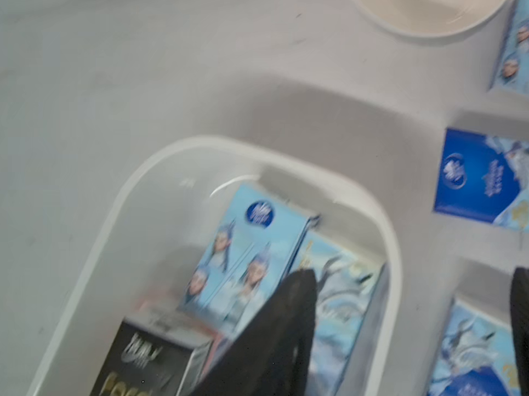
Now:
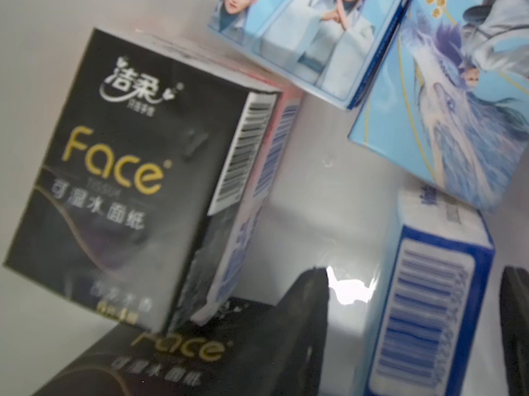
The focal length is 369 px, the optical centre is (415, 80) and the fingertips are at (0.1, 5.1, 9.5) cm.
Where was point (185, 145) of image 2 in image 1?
[160, 382]
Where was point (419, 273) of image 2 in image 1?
out of view
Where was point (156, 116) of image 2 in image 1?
[147, 367]
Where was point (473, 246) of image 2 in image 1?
out of view
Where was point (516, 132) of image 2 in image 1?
[338, 355]
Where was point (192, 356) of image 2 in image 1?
out of view
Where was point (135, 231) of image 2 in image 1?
out of view
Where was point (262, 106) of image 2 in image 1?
[199, 354]
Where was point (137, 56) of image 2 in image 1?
[142, 333]
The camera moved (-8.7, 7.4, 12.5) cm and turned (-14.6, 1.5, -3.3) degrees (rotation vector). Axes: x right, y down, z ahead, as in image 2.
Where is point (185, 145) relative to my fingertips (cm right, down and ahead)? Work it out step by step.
In image 1: (160, 382)
Lens distortion: small, but non-square pixels can throw off triangulation
Estimated depth ≈ 10.0 cm
Right of the camera = (x - centre x) * depth / focal length = (185 - 415) * 10.0 / 369 = -6.2 cm
Down from the camera = (y - centre y) * depth / focal length = (145 - 80) * 10.0 / 369 = 1.8 cm
From the fingertips = (right, down, depth) - fingertips = (-6.2, 1.8, 10.0) - (0.1, 5.1, 9.5) = (-6.3, -3.3, 0.5) cm
Is that point where the fingertips would close? no
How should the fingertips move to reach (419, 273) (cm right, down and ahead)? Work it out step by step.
In image 1: out of view, so can't triangulate
Estimated depth ≈ 8.7 cm
Right of the camera ≈ 0.1 cm
Down from the camera ≈ 4.2 cm
From the fingertips = (right, down, depth) - fingertips = (0.1, 4.2, 8.7) - (0.1, 5.1, 9.5) = (0.0, -0.9, -0.8) cm
Is that point where the fingertips would close? maybe
